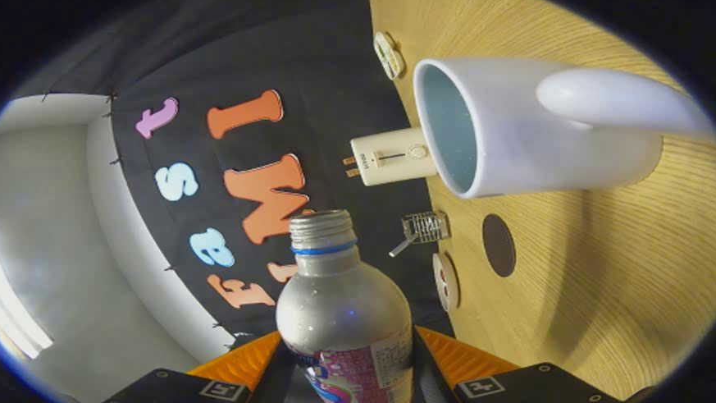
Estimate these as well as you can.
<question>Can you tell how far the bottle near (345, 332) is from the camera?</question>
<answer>About 3.7 inches.</answer>
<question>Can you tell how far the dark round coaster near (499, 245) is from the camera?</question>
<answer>About 14.5 inches.</answer>
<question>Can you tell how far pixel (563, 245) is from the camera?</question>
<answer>About 7.7 inches.</answer>
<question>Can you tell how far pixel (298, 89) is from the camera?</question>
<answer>About 32.3 inches.</answer>
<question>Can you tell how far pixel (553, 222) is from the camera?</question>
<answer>About 8.2 inches.</answer>
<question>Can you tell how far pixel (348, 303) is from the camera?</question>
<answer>About 3.9 inches.</answer>
